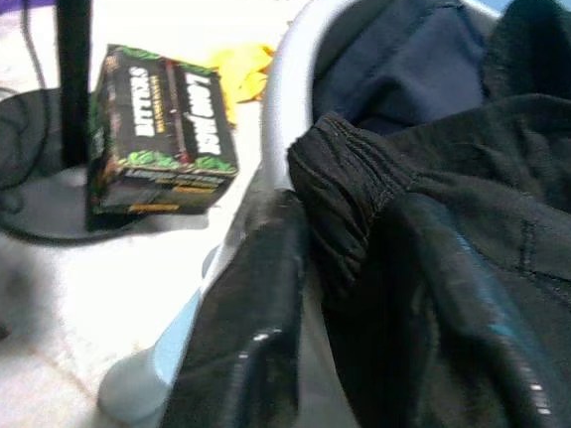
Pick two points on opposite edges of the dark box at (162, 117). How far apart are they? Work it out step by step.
True span ≈ 27.5 cm
Edges: (162, 57), (162, 212)
Apparent span = 212 − 57 = 155 px
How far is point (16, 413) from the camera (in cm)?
53.4
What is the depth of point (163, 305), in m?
0.68
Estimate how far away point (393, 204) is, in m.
0.09
